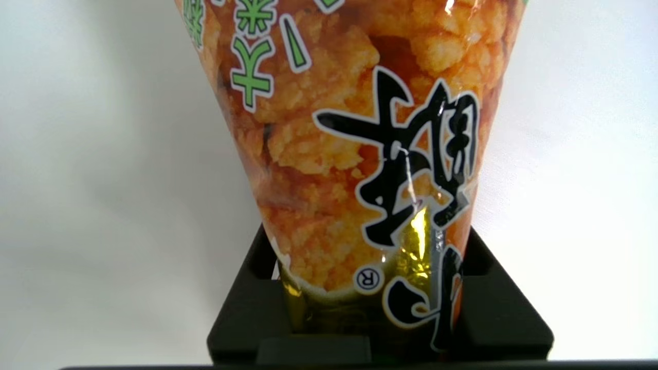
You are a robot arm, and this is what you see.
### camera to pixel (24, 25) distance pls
133 mm

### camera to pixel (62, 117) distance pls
139 mm

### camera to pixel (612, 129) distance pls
135 mm

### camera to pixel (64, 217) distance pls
145 mm

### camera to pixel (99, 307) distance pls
151 mm

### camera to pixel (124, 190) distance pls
143 mm

